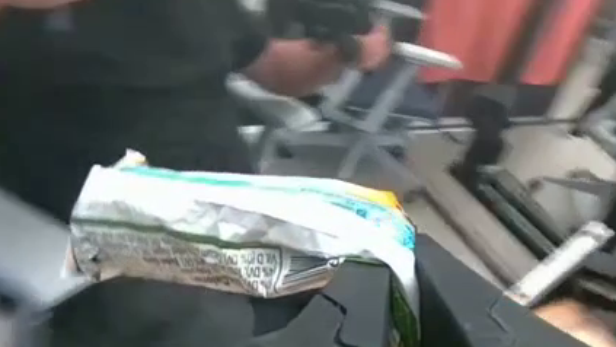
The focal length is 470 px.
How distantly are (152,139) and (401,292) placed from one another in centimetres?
69.1

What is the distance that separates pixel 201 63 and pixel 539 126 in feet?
10.398

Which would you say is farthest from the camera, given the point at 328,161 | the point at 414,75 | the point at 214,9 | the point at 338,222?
the point at 328,161

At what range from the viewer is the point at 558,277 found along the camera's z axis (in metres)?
0.543

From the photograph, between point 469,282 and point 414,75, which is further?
point 414,75

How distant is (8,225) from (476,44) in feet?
8.470

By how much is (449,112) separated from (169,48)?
8.831 ft

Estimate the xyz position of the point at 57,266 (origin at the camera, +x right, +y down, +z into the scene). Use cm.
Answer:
(-30.3, 11.3, 60.2)

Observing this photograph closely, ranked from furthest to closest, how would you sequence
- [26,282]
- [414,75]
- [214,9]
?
[414,75], [214,9], [26,282]

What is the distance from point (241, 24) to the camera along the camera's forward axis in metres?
0.848

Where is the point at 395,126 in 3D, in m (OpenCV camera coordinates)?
(0.429, -0.230, 2.270)

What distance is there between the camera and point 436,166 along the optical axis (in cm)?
271.7

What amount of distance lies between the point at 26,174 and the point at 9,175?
0.023 metres

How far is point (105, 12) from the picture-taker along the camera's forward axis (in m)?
0.681

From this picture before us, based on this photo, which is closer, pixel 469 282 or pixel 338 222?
pixel 469 282

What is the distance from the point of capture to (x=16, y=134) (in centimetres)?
68.0

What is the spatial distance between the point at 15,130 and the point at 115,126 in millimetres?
125

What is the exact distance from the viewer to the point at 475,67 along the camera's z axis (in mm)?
2751

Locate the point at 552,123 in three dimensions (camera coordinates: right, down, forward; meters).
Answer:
(1.824, -0.376, 3.346)

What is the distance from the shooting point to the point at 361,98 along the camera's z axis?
2090 mm

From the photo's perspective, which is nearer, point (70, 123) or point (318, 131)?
point (70, 123)

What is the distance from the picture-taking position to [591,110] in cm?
308.5

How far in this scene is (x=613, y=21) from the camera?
3012mm
